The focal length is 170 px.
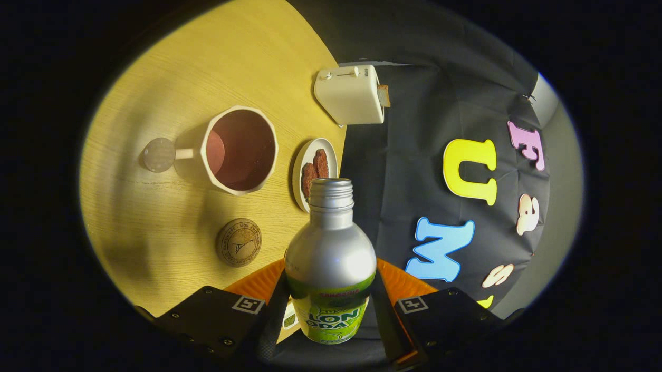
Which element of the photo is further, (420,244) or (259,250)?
(420,244)

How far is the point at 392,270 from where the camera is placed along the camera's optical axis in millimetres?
110

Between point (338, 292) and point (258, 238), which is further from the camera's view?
point (258, 238)

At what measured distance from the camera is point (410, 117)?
0.61 metres

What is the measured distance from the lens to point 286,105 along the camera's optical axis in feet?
1.03

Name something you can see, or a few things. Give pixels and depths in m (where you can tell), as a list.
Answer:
- round disc [159,154]
- silver bottle [330,259]: 0.090 m
- small white plate [299,177]: 0.348 m
- round cork coaster [239,242]: 0.228 m
- wooden table [165,90]
- cream toaster [350,95]: 0.354 m

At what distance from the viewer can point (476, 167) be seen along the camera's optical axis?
0.52 meters

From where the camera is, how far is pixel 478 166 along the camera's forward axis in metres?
0.52

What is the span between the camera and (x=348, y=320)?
94 millimetres

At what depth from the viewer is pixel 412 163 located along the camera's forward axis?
602 mm

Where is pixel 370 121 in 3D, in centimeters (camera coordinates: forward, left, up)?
(46.5, -11.4, 21.6)

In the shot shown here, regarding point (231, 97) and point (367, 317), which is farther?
point (367, 317)

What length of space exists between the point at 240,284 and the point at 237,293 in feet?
0.04

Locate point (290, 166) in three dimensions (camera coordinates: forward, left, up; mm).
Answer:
(351, 83, 47)

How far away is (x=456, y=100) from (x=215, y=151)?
0.91m

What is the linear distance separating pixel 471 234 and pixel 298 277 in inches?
29.26

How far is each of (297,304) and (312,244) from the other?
6.5 centimetres

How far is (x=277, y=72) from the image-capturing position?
0.876 ft
